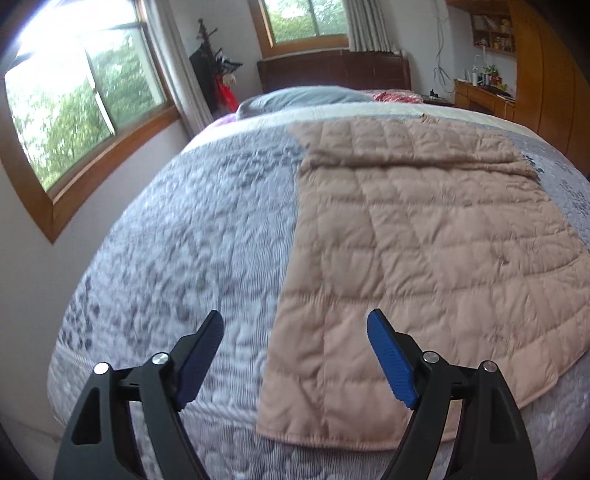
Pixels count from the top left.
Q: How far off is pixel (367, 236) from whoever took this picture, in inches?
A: roughly 9.1 inches
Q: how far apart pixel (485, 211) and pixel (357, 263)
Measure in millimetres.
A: roughly 207 millimetres
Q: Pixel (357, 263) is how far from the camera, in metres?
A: roughly 0.214 metres
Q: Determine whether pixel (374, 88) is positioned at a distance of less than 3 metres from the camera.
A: yep
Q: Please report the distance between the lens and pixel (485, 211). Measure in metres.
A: roughly 0.221 metres
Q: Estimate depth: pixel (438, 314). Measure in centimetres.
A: roughly 16.2 centimetres
